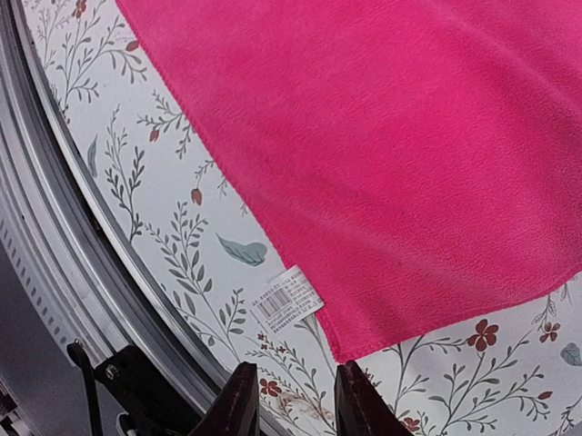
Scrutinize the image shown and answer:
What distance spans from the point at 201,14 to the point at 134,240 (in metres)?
0.14

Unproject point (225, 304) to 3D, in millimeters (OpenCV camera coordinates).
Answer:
(-37, 50, 166)

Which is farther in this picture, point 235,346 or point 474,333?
point 235,346

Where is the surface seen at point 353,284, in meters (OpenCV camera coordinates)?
(0.030, 0.033, 0.146)

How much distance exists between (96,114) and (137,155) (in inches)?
1.86

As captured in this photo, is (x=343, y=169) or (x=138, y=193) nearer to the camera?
(x=343, y=169)

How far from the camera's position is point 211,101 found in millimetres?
144

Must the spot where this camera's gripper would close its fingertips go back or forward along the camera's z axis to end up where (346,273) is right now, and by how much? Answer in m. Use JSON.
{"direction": "forward", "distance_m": 0.053}

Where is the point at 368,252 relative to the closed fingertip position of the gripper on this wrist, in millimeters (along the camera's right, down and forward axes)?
(34, -36, 48)

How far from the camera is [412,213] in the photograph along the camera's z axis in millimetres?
133

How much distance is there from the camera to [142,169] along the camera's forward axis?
0.16 metres

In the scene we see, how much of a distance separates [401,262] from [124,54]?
19.7 cm

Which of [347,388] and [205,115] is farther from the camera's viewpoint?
[205,115]

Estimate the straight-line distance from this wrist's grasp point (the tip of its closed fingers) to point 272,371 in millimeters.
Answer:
87

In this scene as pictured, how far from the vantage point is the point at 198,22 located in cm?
13.9

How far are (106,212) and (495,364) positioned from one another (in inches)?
10.13

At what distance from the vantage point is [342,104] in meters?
0.13

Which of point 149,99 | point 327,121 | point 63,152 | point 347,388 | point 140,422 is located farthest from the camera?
point 140,422

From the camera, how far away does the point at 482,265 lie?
0.423 ft

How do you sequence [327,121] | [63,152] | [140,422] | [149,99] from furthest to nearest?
[140,422] > [63,152] > [149,99] > [327,121]

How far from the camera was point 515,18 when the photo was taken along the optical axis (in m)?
0.10

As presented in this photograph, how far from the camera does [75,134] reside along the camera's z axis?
173mm

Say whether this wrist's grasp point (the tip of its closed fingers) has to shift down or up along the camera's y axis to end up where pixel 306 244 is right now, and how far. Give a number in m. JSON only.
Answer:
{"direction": "up", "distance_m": 0.039}

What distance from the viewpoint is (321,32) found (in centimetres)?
12.7

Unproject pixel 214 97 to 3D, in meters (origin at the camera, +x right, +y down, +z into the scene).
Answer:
(-0.039, -0.059, 0.143)

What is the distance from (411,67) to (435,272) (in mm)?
95

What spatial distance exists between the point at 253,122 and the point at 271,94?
0.052 ft
